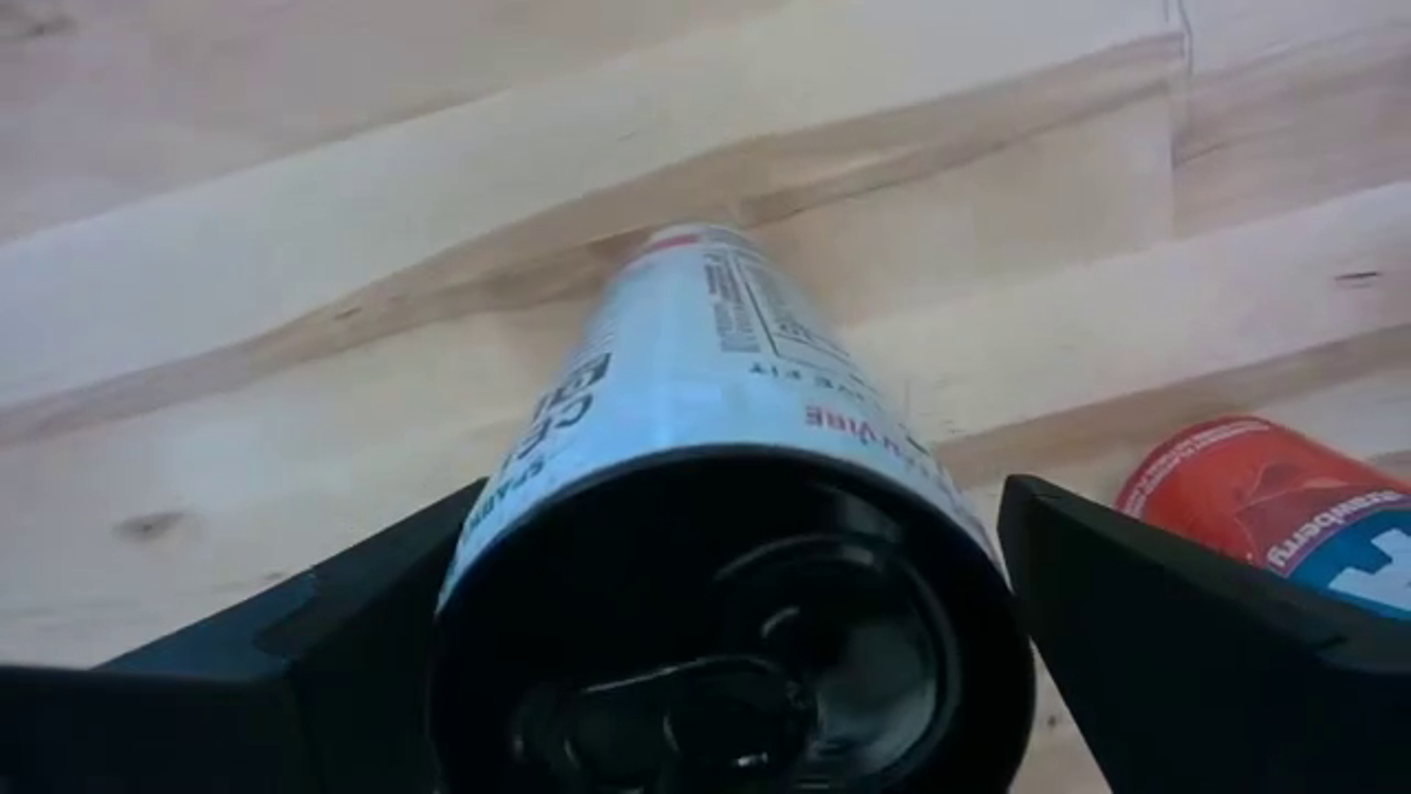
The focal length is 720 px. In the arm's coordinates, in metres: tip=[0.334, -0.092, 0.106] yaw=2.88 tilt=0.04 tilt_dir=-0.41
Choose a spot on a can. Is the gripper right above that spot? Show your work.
Can: at (717, 521)
Where the gripper would land: (765, 519)
Error right in the picture ≈ -0.006 m
Error up in the picture ≈ 0.019 m
Picture right, in the arm's axes = (cos(yaw), sin(yaw)) = (cos(2.88), sin(2.88)) = (-0.966, 0.259)
Picture up, in the arm's axes = (-sin(yaw), cos(yaw)) = (-0.259, -0.966)
Move = error right * picture right + error up * picture up = -0.006 * (-0.966, 0.259) + 0.019 * (-0.259, -0.966) = (0.001, -0.020) m
New position = tip + move = (0.334, -0.092) + (0.001, -0.020) = (0.335, -0.112) m
Length of the move = sqrt(0.001^2 + (-0.020)^2) = 0.02002 m
Lined up (within 0.02 m)? 0.02002 >= 0.02, so no
